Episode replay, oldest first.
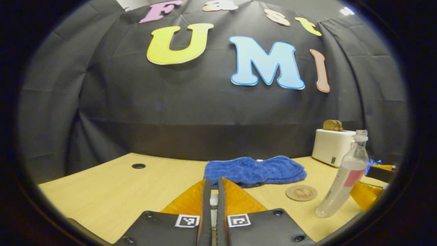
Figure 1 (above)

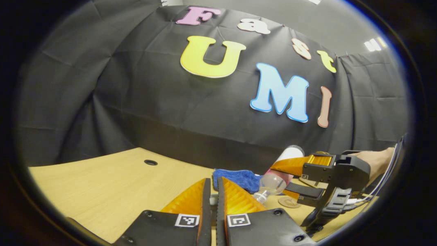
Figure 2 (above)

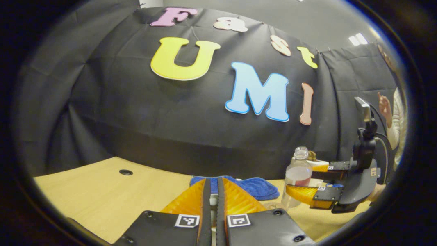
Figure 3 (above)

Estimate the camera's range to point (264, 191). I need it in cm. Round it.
45 cm
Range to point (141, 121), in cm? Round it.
53 cm
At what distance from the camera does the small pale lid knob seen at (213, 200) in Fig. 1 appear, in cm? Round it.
7 cm
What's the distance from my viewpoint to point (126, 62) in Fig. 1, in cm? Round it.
51 cm
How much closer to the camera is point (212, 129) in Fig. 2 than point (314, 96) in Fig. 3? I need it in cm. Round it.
20 cm
